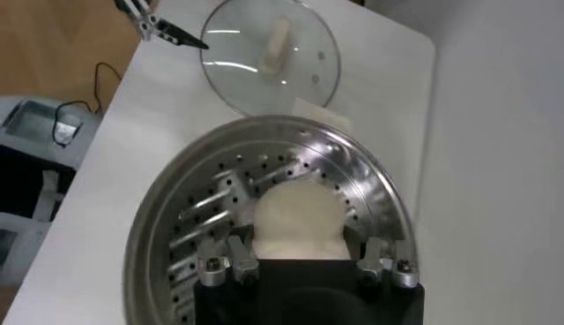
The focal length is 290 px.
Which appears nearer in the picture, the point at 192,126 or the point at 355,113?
the point at 192,126

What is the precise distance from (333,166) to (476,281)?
272 millimetres

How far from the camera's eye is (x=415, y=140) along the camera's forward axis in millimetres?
603

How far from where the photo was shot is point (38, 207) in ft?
2.718

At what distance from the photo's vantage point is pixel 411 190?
0.575 m

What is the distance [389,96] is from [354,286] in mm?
543

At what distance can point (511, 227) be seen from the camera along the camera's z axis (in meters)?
0.381

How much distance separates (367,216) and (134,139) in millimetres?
392

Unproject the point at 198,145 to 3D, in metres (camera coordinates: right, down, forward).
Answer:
(-0.091, -0.019, 0.302)

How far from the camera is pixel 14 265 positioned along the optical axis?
32.39 inches

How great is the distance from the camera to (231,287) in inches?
5.51

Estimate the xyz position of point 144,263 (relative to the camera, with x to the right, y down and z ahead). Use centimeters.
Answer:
(-14.3, 10.1, 29.2)

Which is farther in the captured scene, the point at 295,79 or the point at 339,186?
the point at 295,79

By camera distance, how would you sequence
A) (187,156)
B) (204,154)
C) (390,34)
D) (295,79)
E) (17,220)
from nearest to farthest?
(187,156) < (204,154) < (295,79) < (390,34) < (17,220)

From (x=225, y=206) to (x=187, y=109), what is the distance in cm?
24.5

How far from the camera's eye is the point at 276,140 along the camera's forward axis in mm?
373

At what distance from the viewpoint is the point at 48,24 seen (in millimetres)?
1217
